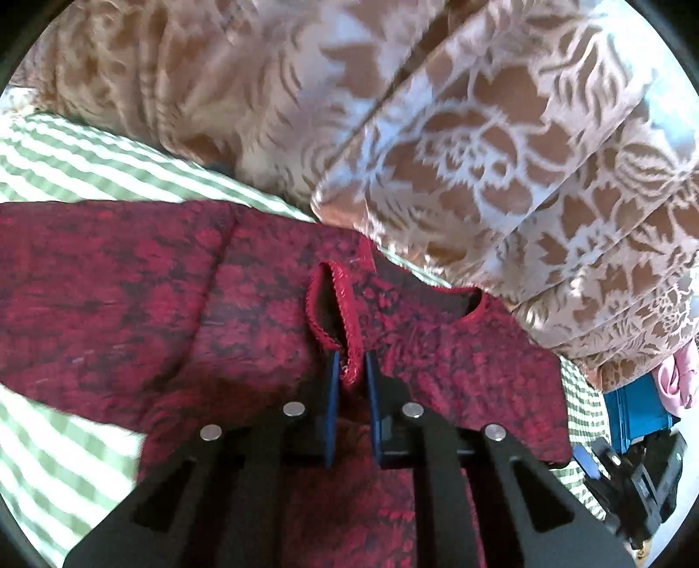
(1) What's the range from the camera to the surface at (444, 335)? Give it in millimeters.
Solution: 226
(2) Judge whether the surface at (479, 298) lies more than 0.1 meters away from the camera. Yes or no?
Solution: yes
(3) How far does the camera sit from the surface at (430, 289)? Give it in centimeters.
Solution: 27.0
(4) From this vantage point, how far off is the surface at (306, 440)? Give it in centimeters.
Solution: 6.7
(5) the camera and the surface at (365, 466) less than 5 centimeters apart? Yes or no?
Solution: no
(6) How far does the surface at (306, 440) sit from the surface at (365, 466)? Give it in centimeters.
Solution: 9.1
